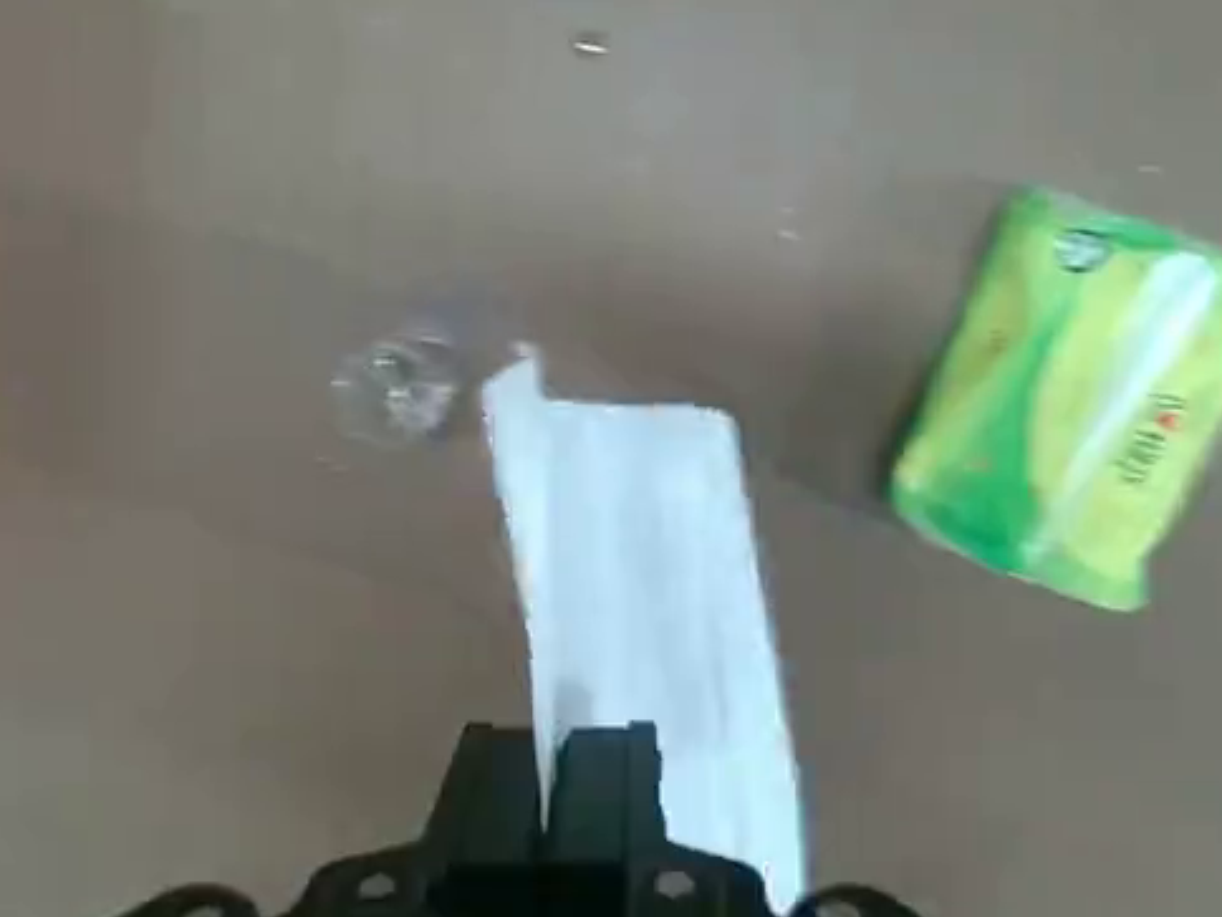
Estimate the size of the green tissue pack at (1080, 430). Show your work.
Actual span ≈ 12.7 cm
Endpoints: (1019, 574), (1166, 230)
Span in pixels = sqrt((1166 - 1019)^2 + (574 - 230)^2) = 374 px
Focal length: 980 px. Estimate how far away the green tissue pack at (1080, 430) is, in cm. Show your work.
Depth = focal length * actual span / span in pixels = 980 * 12.7 / 374 = 33.3 cm
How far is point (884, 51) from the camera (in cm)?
36.4
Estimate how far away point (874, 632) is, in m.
0.425
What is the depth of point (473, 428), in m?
0.416
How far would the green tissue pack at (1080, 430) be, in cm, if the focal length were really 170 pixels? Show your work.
Depth = focal length * actual span / span in pixels = 170 * 12.7 / 374 = 5.8 cm
